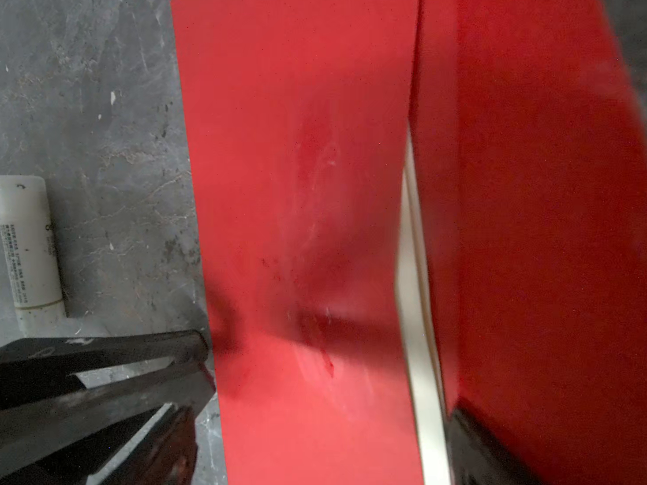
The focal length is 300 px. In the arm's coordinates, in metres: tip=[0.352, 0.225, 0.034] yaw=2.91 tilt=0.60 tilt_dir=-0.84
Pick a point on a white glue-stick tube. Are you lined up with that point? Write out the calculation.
White glue-stick tube: at (21, 202)
Going straight down, the gripper lands at: (345, 387)
Error right in the image: about -0.222 m
Error up in the image: about 0.067 m
Image right, in the arm's axes = (cos(yaw), sin(yaw)) = (cos(2.91), sin(2.91)) = (-0.973, 0.230)
Image up, in the arm's axes = (-sin(yaw), cos(yaw)) = (-0.230, -0.973)
Move = error right * image right + error up * image up = -0.222 * (-0.973, 0.230) + 0.067 * (-0.230, -0.973) = (0.201, -0.116) m
Target = tip + move = (0.352, 0.225) + (0.201, -0.116) = (0.553, 0.109) m
Length of the move = sqrt(0.201^2 + (-0.116)^2) = 0.232 m
Lined up (within 0.02 m)? 0.232 >= 0.02, so no
